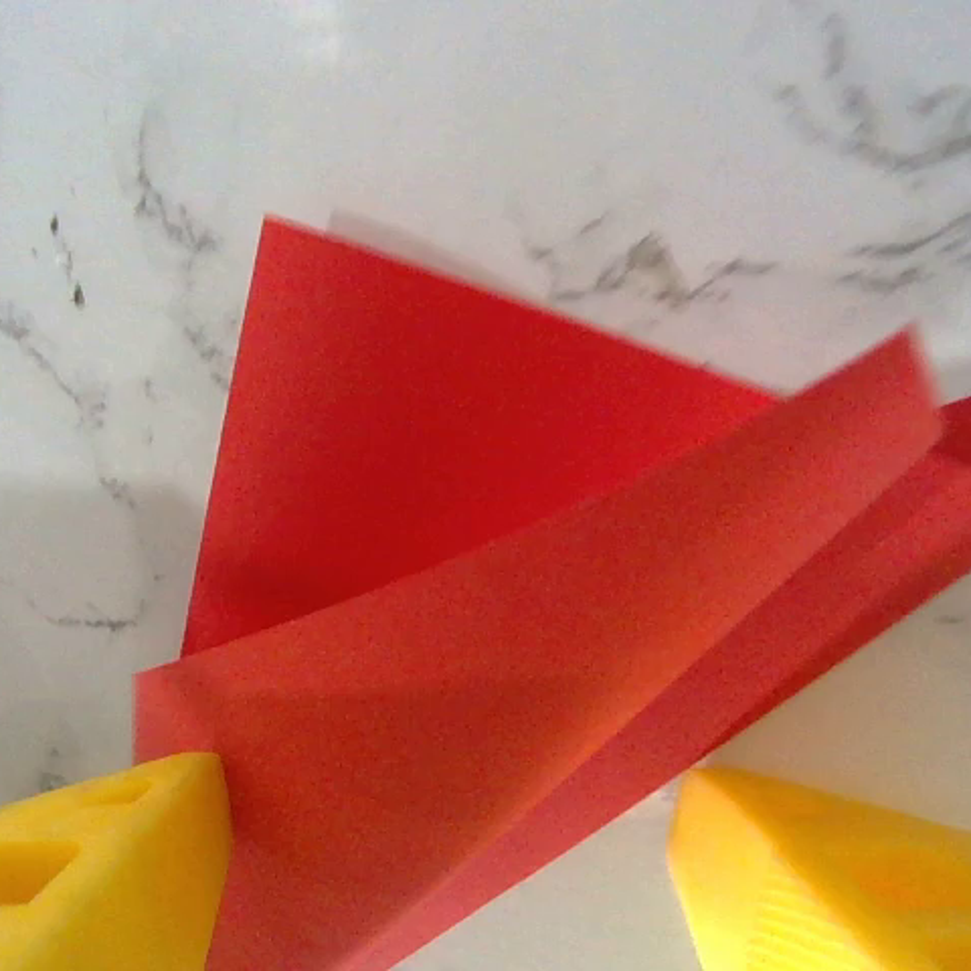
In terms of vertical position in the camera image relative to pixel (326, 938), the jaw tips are further up.
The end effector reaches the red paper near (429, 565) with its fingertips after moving 0.1 inches left, 1.0 inches up and 0.5 inches forward.
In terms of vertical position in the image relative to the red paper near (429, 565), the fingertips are further down.
